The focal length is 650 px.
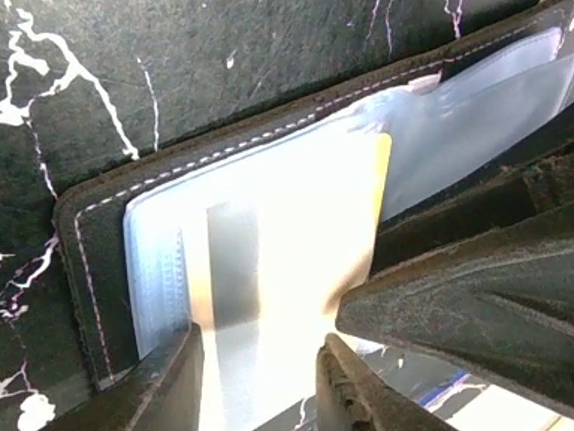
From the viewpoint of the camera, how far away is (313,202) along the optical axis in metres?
0.146

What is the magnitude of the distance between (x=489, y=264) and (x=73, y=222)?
0.089m

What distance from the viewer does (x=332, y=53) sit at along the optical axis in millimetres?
138

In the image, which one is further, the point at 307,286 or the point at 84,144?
the point at 307,286

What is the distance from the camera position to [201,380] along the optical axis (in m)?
0.143

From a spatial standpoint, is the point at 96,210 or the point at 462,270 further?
the point at 462,270

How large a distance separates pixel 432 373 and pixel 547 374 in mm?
171

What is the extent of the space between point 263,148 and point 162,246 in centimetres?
2.8

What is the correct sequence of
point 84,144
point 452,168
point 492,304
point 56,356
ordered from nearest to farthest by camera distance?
point 84,144 < point 56,356 < point 492,304 < point 452,168

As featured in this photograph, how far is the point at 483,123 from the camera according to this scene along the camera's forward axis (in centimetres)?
18.6

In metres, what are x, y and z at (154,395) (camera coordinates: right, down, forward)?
(-0.020, 0.027, 0.095)

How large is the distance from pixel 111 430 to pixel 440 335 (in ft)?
0.329

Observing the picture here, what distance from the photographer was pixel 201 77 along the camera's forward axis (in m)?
0.118

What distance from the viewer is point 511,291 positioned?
0.491ft

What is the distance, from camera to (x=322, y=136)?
0.141 meters

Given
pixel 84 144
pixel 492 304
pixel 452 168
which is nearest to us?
pixel 84 144

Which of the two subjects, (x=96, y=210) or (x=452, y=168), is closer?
(x=96, y=210)

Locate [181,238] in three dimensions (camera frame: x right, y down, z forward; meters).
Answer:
(-0.021, 0.005, 0.128)

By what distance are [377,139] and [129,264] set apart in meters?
0.063

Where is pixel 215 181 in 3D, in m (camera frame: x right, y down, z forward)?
(-0.014, -0.006, 0.127)

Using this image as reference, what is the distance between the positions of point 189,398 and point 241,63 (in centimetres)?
6.4

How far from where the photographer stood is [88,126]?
107 mm

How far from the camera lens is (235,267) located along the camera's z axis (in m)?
0.141
